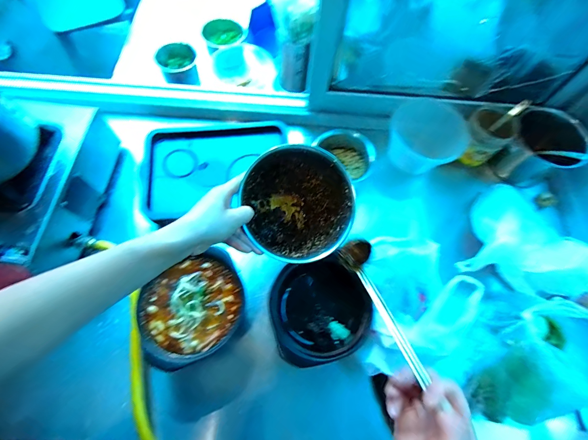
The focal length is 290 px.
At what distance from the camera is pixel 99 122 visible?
0.59m

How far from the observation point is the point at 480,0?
78.3cm

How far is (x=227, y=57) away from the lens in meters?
0.81

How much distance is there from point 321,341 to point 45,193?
557 millimetres

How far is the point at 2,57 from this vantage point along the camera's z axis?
1636 millimetres

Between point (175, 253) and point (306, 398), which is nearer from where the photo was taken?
point (175, 253)

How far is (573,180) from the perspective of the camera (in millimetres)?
654

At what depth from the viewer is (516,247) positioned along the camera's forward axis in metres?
0.48

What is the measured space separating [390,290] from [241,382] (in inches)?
12.43

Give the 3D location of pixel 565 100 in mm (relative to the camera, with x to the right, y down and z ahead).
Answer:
(592, -262, 640)

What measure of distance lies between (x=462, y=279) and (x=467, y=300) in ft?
0.11

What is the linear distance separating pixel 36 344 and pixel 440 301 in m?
0.49

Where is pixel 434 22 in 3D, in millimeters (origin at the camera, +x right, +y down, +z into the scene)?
(397, -559, 828)

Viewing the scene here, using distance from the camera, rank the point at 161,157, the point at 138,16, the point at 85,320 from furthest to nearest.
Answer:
the point at 138,16
the point at 161,157
the point at 85,320

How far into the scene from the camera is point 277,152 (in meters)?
0.40

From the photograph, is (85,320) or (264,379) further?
(264,379)

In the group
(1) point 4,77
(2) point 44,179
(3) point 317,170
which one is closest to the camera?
(3) point 317,170

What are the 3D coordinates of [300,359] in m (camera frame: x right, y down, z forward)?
(0.011, 0.229, 0.480)

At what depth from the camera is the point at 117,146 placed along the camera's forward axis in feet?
2.18

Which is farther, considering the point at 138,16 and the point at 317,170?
the point at 138,16

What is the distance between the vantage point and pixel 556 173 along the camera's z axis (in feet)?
2.24

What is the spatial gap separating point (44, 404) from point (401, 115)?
2.970 feet

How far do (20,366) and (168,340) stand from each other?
21.8 cm
